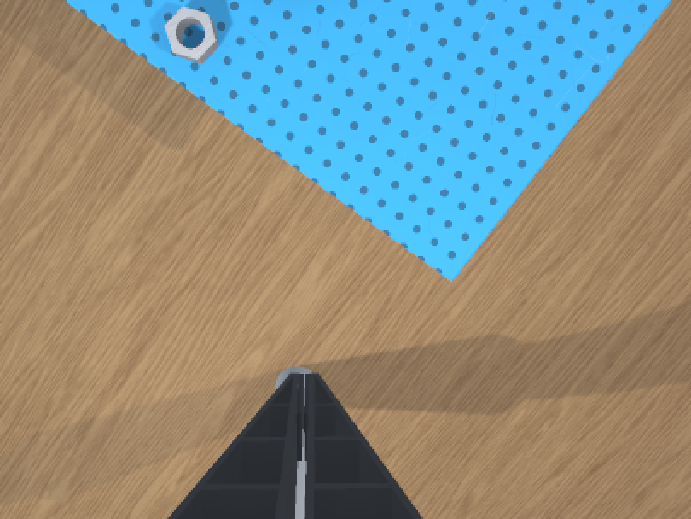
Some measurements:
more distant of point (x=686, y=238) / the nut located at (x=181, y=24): Point (x=686, y=238)
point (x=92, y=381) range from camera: 105.0 centimetres
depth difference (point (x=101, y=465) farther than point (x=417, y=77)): 70.8 centimetres
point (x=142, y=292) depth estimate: 102.2 centimetres
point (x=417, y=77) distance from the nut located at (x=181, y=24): 17.6 centimetres
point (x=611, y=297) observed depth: 109.5 centimetres
